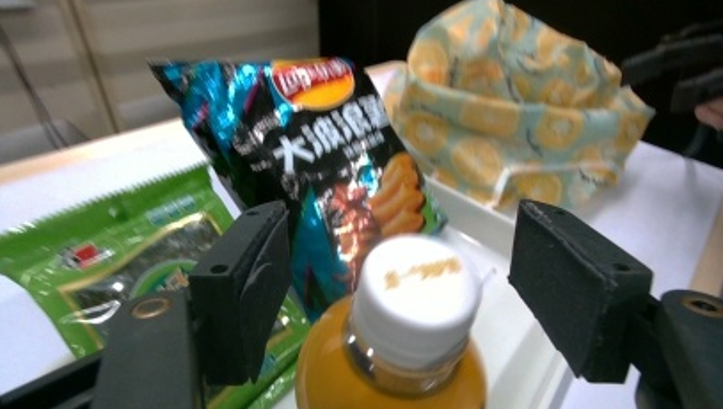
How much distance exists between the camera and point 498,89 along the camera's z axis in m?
0.33

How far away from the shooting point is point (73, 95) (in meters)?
1.27

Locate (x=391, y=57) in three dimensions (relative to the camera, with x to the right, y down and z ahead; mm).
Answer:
(128, -617, 1615)

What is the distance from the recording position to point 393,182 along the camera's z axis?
263 mm

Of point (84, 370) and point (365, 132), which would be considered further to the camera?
point (365, 132)

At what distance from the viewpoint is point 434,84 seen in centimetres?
34.8

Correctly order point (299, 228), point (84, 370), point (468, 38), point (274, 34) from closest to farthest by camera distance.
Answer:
point (84, 370) < point (299, 228) < point (468, 38) < point (274, 34)

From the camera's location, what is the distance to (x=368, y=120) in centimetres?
26.5

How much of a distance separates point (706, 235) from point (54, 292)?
54.5cm

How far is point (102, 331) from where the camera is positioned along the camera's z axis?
197mm

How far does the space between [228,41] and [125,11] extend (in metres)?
0.41

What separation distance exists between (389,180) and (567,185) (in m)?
0.21

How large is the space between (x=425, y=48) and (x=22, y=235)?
1.040ft

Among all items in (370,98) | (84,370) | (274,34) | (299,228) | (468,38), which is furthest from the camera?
(274,34)

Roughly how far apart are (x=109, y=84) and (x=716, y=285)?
1637 mm

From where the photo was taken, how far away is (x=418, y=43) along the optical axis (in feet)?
1.14

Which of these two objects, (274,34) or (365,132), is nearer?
(365,132)

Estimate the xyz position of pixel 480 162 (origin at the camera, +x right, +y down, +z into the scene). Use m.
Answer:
(0.109, -0.038, 0.353)

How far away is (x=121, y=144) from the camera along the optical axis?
455 millimetres

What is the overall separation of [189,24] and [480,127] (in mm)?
1475

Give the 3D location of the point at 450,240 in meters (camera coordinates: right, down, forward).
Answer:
(0.080, 0.033, 0.346)

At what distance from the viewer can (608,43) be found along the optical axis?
1.09 meters

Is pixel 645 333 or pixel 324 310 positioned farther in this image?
pixel 324 310
